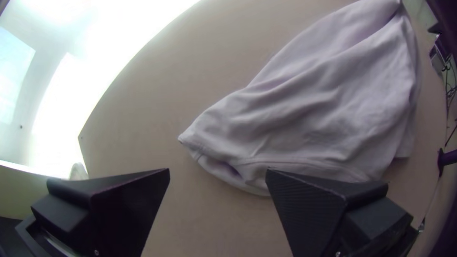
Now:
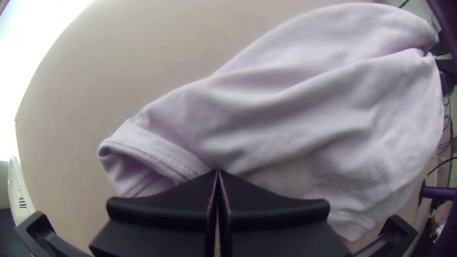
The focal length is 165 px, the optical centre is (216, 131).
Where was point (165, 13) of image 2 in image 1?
[207, 54]
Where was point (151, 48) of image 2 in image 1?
[203, 78]
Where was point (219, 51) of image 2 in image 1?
[245, 75]
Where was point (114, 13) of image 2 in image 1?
[169, 55]
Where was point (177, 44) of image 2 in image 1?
[220, 74]
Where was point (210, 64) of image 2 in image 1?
[241, 84]
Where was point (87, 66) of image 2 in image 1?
[157, 92]
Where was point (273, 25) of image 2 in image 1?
[276, 51]
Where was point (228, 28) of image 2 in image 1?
[248, 59]
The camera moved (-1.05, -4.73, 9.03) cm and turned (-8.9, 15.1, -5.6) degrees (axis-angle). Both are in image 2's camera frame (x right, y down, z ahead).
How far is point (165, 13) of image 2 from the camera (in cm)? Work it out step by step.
Match in image 1: (207, 54)
Lens distortion: too large to triangulate
Estimated depth ≈ 14.7 cm
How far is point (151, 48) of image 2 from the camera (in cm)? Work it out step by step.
Match in image 1: (203, 78)
Lens distortion: too large to triangulate
Estimated depth ≈ 14.2 cm
